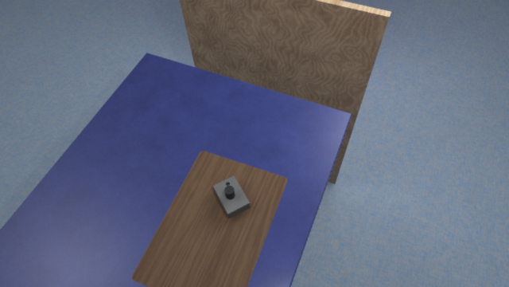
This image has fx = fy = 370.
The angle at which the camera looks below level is 56 deg.
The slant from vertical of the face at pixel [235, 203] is 89 deg.
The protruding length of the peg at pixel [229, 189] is 1 inch.
